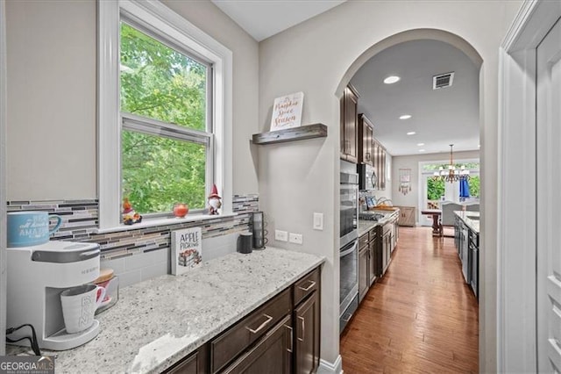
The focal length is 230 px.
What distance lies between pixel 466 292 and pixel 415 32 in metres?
3.42

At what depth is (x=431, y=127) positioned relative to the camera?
5.04 meters

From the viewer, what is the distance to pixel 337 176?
5.82 feet

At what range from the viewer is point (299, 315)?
147 cm

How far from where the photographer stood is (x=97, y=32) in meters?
1.14

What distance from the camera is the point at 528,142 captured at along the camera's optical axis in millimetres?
1077

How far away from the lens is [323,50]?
1793mm

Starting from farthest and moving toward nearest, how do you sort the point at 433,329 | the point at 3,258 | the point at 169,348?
the point at 433,329
the point at 169,348
the point at 3,258

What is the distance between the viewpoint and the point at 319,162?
1796 mm

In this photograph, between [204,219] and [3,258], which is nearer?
[3,258]

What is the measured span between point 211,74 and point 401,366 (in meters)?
2.82

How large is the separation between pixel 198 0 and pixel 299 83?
906 millimetres

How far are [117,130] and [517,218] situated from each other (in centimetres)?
204

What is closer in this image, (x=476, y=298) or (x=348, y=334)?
(x=348, y=334)

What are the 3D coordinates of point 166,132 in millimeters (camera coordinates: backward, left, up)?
(-1545, 763, 366)

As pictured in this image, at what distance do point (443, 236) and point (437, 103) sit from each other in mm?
4782

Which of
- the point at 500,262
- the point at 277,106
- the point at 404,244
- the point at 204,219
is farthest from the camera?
the point at 404,244

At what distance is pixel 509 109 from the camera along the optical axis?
1.11m

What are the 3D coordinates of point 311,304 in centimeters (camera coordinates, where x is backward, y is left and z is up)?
(-164, -22, -83)

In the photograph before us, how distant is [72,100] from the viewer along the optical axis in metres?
1.07

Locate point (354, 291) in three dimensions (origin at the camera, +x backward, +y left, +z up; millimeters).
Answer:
(-2520, -806, -1130)

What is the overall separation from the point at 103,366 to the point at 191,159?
4.21 feet

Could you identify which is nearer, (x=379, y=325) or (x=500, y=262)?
(x=500, y=262)
